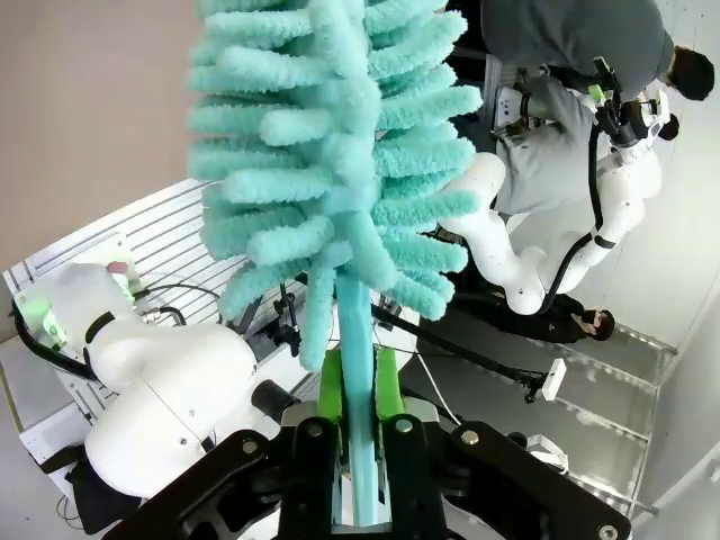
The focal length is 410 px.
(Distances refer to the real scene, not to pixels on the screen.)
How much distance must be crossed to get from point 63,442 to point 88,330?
45.7cm

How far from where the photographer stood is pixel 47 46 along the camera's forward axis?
0.319 meters

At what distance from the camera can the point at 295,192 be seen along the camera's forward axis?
0.098 metres

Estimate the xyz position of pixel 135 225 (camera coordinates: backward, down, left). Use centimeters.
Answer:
(-66.1, -9.2, 40.8)

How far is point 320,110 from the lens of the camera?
9.4 centimetres

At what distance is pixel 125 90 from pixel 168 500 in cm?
52.5

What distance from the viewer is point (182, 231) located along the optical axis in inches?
29.55

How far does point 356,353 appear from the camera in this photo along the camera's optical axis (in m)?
0.123

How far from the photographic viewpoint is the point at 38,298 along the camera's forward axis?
0.538 metres

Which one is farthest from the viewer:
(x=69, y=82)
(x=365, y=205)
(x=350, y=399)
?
(x=69, y=82)

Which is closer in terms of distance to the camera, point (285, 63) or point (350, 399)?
point (285, 63)

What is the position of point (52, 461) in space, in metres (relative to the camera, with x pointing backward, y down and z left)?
(-0.653, 0.413, 0.686)

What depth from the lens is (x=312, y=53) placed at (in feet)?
0.293

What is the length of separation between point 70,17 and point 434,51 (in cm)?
49.5

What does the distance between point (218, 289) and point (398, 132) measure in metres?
0.846

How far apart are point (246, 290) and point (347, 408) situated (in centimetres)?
5.0

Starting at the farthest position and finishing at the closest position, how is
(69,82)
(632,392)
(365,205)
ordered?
(632,392), (69,82), (365,205)

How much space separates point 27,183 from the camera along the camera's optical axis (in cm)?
37.3

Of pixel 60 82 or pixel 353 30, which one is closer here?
pixel 353 30

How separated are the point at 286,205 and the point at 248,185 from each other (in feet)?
0.049

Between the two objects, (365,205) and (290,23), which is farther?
(365,205)

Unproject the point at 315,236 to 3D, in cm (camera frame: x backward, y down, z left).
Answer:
(-10.3, -1.0, 1.1)

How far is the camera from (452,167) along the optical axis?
10.7cm
